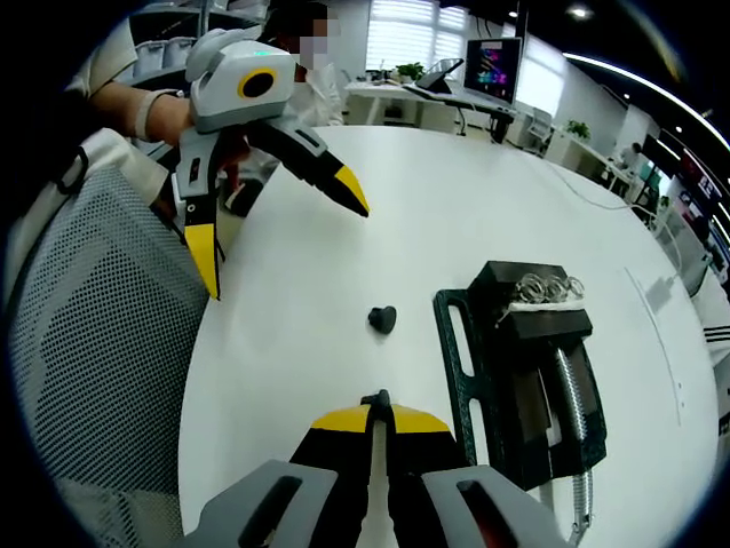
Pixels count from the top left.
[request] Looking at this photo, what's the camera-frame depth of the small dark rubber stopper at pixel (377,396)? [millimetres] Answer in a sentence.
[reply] Measured from the camera, the small dark rubber stopper at pixel (377,396) is 125 millimetres away.
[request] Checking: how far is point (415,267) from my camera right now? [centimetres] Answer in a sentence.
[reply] Seen from the camera, point (415,267) lies at a depth of 20.1 centimetres.
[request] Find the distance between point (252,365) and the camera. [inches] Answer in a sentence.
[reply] Along the camera's viewing axis, point (252,365) is 5.5 inches out.
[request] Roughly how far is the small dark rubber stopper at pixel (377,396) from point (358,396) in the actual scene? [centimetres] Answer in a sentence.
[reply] distance from the small dark rubber stopper at pixel (377,396) to point (358,396) is roughly 1.3 centimetres
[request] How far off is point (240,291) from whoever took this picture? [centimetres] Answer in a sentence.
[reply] The z-distance from the camera to point (240,291) is 18.0 centimetres.
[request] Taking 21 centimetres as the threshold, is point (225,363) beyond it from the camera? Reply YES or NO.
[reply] NO
